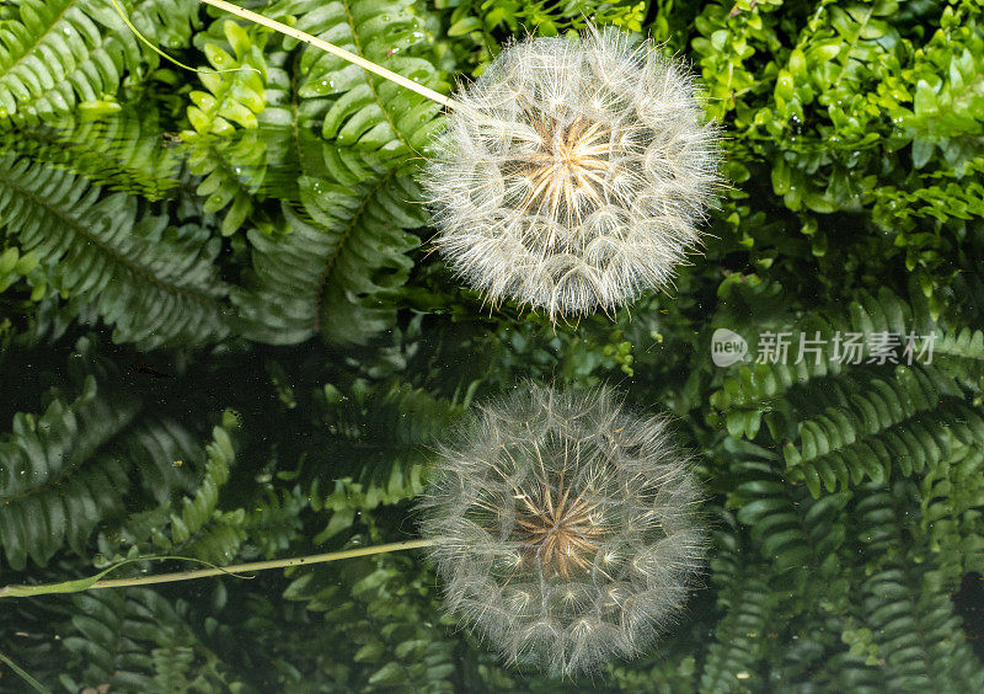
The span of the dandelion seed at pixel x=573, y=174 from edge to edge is 3.0 inches.
